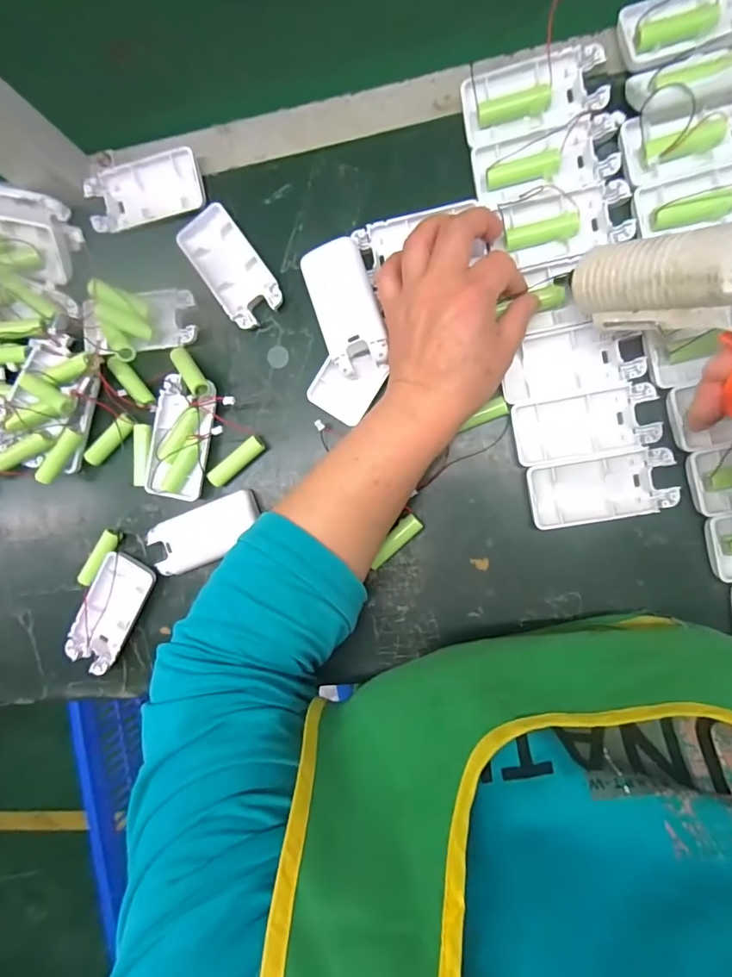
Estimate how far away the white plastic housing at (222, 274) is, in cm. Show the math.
Endpoints: (186, 225), (258, 326)
Physical size ~ 9.5 cm
Size in the image = sqrt((258 - 186)**2 + (326 - 225)**2) = 124 px
Focal length ~ 480 px
Distance from the camera = focal length * physical size / size in the image = 480 * 9.5 / 124 = 36.8 cm
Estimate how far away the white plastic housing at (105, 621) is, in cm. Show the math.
Endpoints: (144, 564), (89, 673)
Physical size ~ 9.9 cm
Size in the image = sqrt((144 - 89)**2 + (673 - 564)**2) = 122 px
Distance from the camera = focal length * physical size / size in the image = 480 * 9.9 / 122 = 39.0 cm
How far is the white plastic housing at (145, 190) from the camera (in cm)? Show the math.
Endpoints: (89, 220), (204, 188)
Physical size ~ 9.4 cm
Size in the image = sqrt((204 - 89)**2 + (220 - 188)**2) = 119 px
Distance from the camera = focal length * physical size / size in the image = 480 * 9.4 / 119 = 37.9 cm
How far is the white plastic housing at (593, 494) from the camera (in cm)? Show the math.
Endpoints: (530, 507), (679, 482)
Physical size ~ 10.6 cm
Size in the image = sqrt((679 - 530)**2 + (507 - 482)**2) = 151 px
Distance from the camera = focal length * physical size / size in the image = 480 * 10.6 / 151 = 33.7 cm
